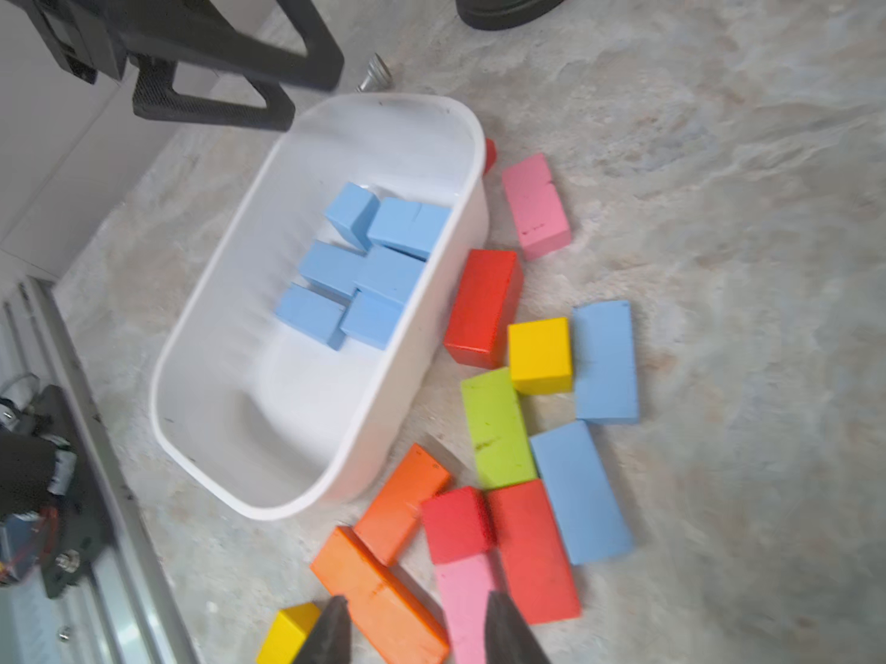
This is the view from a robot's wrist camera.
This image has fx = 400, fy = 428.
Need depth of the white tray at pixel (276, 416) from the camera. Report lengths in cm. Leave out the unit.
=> 30.6
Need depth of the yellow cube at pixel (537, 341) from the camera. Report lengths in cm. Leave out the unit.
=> 21.4
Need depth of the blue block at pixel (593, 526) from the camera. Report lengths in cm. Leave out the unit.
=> 19.4
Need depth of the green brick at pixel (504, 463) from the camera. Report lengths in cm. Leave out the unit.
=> 21.7
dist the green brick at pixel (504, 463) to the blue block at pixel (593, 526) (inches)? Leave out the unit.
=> 2.0
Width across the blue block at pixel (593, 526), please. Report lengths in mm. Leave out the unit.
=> 29
